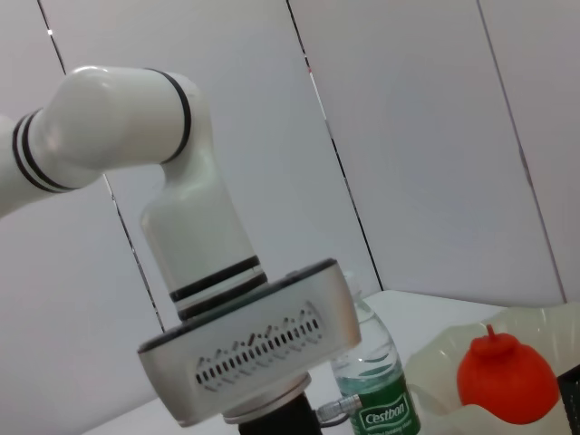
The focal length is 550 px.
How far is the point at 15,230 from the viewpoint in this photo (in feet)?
2.73

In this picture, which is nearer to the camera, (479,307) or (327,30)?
(479,307)

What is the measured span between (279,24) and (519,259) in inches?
22.86

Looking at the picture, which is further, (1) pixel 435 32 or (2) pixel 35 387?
(2) pixel 35 387

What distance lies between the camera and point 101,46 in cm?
88.1

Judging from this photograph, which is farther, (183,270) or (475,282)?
(475,282)

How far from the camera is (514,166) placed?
2.284ft

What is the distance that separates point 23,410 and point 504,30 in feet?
2.77

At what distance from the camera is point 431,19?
2.413ft

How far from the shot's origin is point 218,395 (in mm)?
308

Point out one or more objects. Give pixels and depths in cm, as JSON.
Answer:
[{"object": "bottle", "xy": [381, 402], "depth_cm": 46.6}, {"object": "fruit plate", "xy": [435, 358], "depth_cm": 57.8}, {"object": "orange", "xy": [505, 379], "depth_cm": 48.9}]

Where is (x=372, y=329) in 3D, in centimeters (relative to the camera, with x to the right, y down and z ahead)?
(6.6, 9.6, 47.5)

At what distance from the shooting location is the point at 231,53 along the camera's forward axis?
958 millimetres

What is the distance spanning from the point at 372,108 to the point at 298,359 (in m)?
0.65

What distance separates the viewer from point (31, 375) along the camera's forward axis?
83.4 cm

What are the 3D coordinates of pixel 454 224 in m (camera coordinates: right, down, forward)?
(0.237, 0.008, 0.824)

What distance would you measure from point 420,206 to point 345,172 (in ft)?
0.65

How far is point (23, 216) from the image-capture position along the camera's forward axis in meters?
0.83
